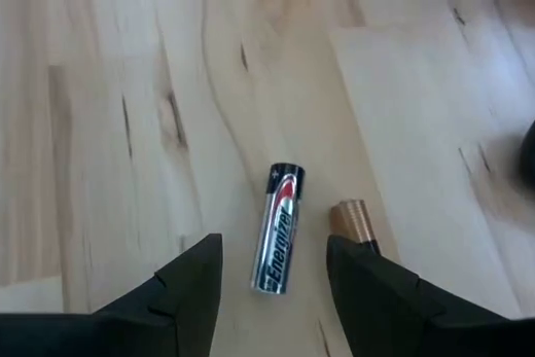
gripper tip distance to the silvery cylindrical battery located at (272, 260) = 12mm.
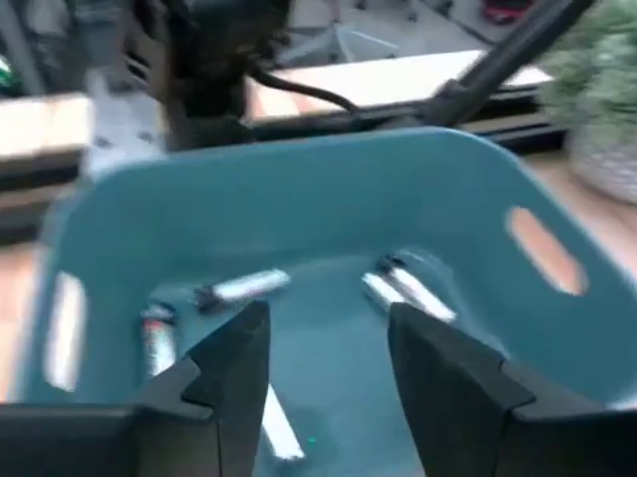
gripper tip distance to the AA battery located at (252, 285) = 123mm.
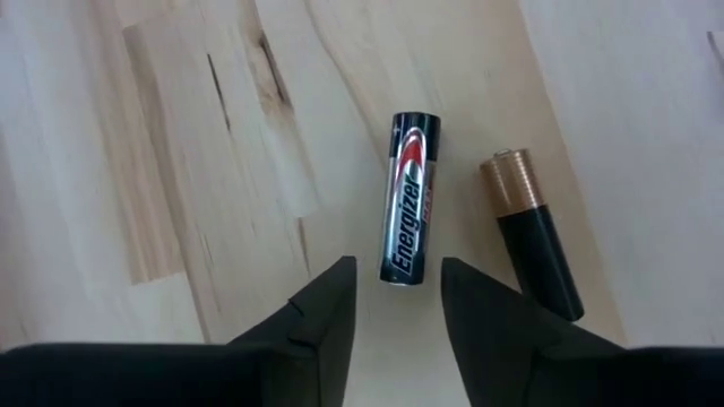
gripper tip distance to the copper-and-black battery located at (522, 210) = 39mm.
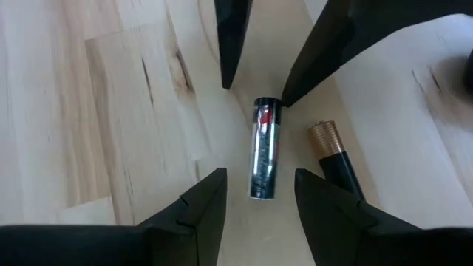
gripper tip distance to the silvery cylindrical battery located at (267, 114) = 31mm.
